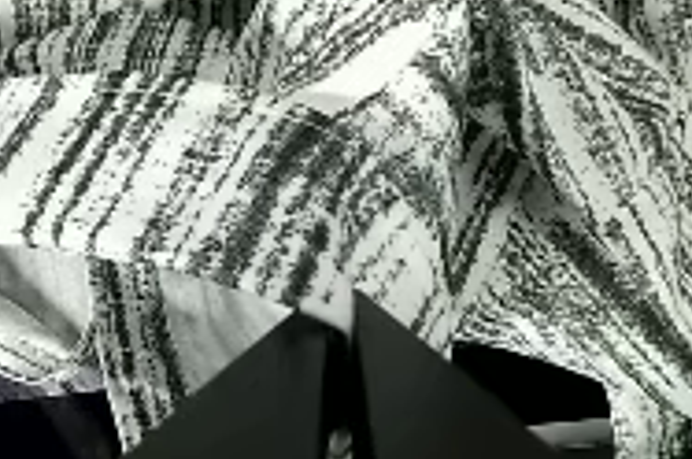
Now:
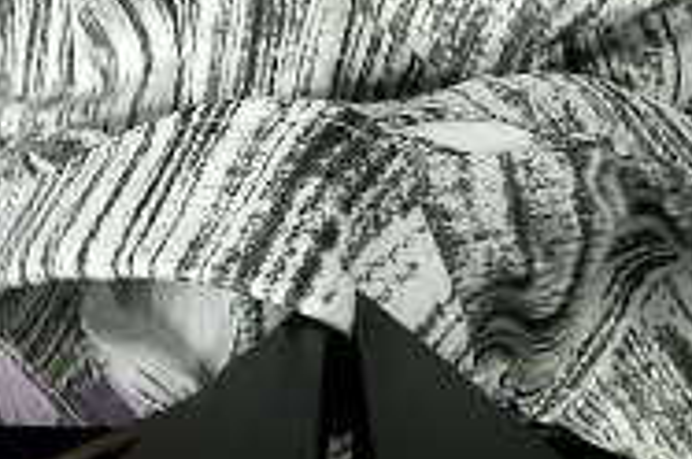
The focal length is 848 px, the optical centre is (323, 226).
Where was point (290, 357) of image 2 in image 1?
on the gripper
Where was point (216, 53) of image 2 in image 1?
out of view
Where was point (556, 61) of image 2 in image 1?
out of view
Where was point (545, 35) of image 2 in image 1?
out of view
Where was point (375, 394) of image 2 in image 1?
on the gripper
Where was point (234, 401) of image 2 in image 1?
on the gripper
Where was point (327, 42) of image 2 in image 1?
out of view
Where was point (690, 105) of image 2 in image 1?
out of view
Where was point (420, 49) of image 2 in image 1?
out of view
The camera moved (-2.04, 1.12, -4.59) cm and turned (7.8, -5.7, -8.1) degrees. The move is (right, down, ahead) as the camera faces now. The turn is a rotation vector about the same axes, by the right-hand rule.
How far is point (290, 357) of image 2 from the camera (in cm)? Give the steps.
In image 1: it moves with the camera, so can't triangulate
Estimated depth ≈ 12.6 cm
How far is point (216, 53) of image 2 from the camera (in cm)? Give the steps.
In image 1: out of view, so can't triangulate
Estimated depth ≈ 36.5 cm
